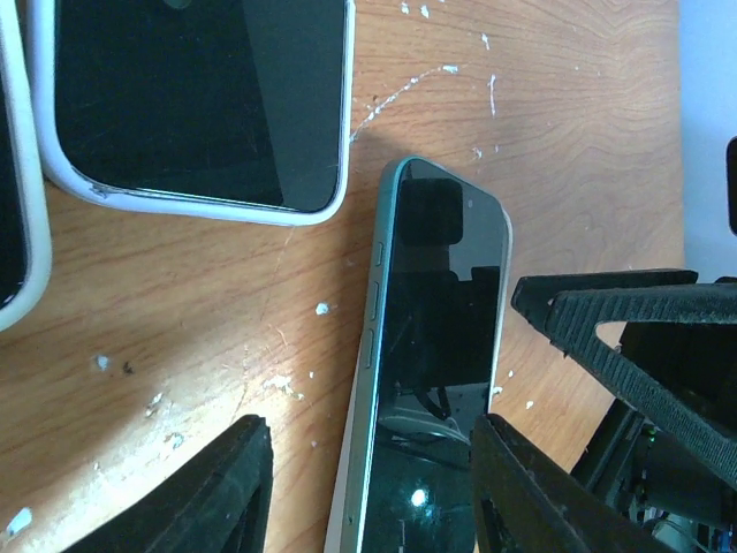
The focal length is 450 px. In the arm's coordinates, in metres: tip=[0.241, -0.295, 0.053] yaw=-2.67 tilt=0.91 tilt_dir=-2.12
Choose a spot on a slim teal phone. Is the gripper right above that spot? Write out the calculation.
Slim teal phone: at (435, 298)
Where the gripper would land: (254, 402)
Gap right in the picture ≈ 0.057 m
Gap up in the picture ≈ 0.027 m
Picture right, in the arm's axes = (cos(yaw), sin(yaw)) = (cos(-2.67), sin(-2.67)) = (-0.891, -0.454)
Picture up, in the arm's axes = (-sin(yaw), cos(yaw)) = (0.454, -0.891)
Move = gap right × picture right + gap up × picture up = 0.057 × (-0.891, -0.454) + 0.027 × (0.454, -0.891) = (-0.039, -0.050) m
Target = tip + move = (0.241, -0.295) + (-0.039, -0.050) = (0.202, -0.345) m
Distance to move = √((-0.039)² + (-0.050)²) = 0.063 m
Lined up (within 0.02 m)? 0.063 ≥ 0.02, so no
